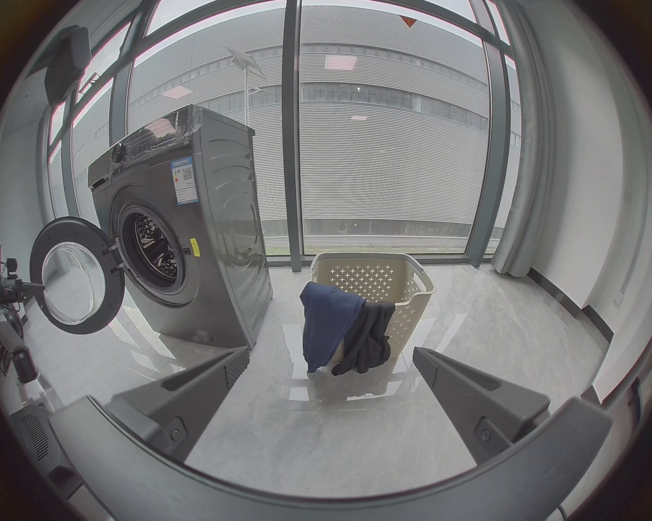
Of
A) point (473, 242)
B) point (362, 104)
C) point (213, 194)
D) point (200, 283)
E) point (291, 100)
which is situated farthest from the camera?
point (473, 242)

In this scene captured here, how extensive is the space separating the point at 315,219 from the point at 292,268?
0.375 meters

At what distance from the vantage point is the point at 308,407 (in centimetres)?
46.9

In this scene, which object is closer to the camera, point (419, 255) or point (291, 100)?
point (291, 100)

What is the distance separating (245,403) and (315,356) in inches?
12.68

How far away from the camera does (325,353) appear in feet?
1.508

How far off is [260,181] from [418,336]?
125.3 centimetres

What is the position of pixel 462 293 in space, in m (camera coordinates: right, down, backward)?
(0.889, 0.217, -0.964)

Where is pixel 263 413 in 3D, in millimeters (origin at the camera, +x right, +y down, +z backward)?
(-204, 498, -438)

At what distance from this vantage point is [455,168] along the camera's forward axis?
103.0cm

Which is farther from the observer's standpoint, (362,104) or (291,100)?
(362,104)

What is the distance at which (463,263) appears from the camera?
1.316 meters

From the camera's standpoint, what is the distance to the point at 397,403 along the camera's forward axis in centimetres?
46.4

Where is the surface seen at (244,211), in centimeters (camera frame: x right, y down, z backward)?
(-29.5, -17.4, -59.1)

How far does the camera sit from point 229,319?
0.545 metres

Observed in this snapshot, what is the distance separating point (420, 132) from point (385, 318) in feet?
3.938

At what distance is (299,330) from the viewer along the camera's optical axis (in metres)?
0.767

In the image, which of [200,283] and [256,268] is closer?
[200,283]

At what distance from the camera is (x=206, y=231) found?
1.293ft

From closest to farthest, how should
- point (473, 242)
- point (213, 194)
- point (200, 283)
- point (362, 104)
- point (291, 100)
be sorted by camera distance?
point (213, 194), point (200, 283), point (291, 100), point (362, 104), point (473, 242)

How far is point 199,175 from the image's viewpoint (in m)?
0.337

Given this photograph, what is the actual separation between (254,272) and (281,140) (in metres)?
0.811

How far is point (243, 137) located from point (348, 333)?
2.452 feet
